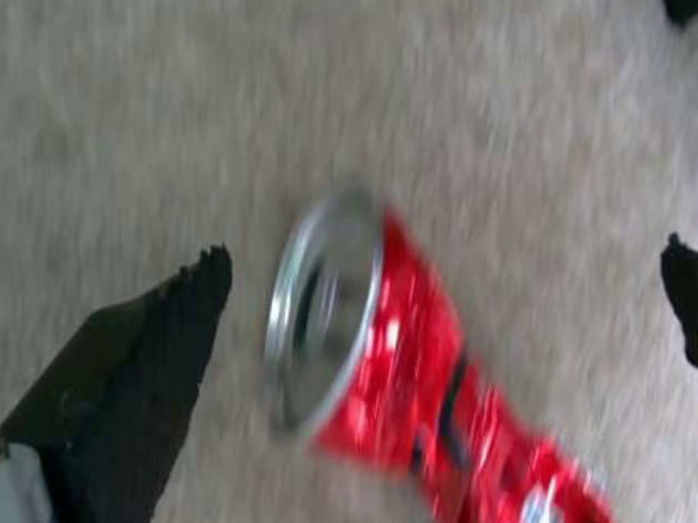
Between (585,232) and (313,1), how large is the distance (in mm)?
138

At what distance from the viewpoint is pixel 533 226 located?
213 mm

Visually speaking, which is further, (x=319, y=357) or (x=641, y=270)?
(x=641, y=270)

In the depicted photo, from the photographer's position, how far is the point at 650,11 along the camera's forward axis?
0.854 ft

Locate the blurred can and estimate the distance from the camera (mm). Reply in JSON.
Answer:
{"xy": [429, 401], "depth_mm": 185}

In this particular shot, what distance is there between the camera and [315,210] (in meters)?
0.175

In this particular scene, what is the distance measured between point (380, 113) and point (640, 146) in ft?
0.483

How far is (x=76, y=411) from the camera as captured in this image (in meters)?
0.077

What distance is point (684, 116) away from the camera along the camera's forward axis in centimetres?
26.7

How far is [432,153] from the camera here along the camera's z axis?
0.192 m

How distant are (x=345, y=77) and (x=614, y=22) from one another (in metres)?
0.152

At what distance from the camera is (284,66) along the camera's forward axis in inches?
6.66

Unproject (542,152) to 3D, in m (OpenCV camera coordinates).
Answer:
(0.082, -0.035, 0.218)

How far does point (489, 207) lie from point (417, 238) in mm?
35

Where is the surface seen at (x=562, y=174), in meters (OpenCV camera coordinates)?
(0.093, -0.029, 0.223)

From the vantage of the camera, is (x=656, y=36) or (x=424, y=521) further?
(x=656, y=36)

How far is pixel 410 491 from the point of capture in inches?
7.44
